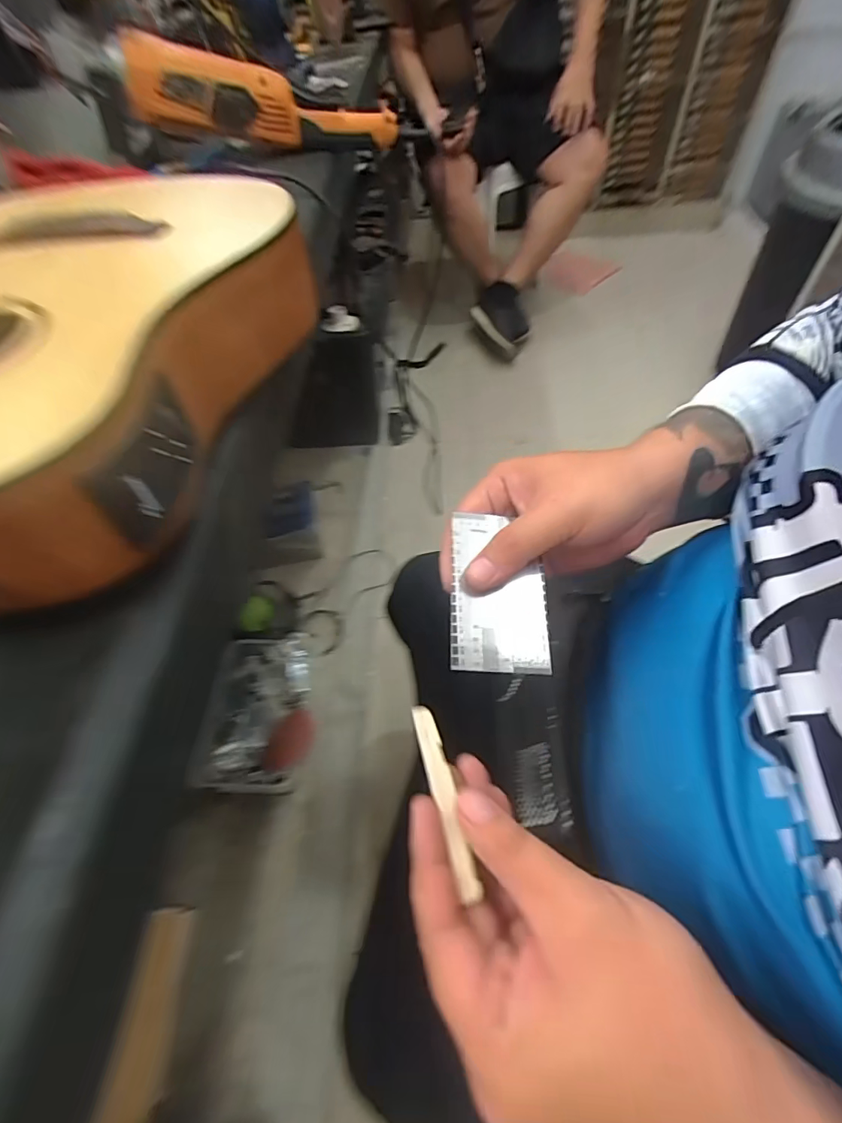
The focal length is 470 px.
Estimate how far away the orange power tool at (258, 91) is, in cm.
62.1
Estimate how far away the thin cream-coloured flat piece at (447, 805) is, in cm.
20.0
